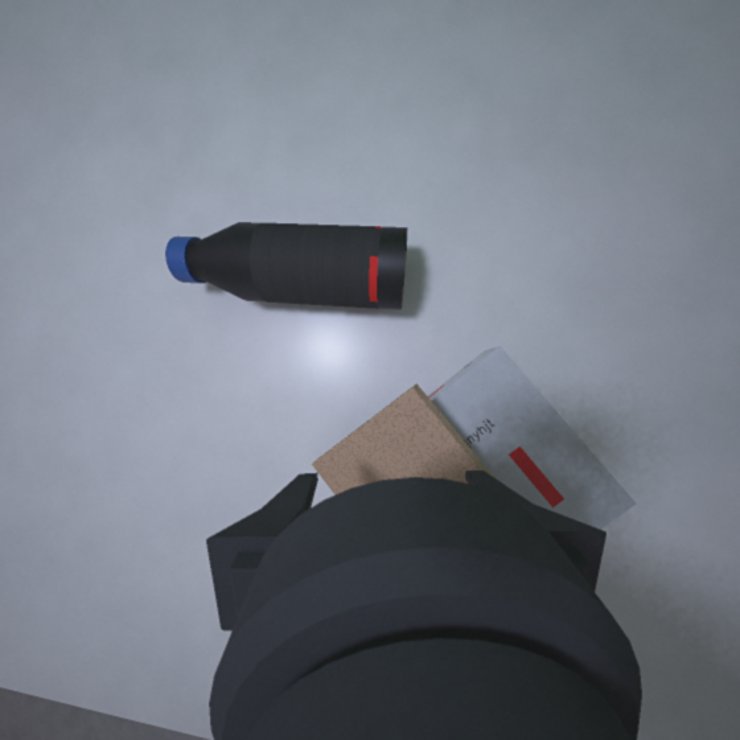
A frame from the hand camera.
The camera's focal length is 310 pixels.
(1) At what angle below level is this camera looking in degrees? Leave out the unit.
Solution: 84
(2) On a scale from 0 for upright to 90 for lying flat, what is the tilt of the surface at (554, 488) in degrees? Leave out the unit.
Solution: 90
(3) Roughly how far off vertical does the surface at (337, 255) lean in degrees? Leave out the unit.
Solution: 86
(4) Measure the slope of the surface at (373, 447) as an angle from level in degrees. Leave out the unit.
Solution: 32
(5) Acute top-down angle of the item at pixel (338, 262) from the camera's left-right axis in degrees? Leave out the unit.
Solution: 5
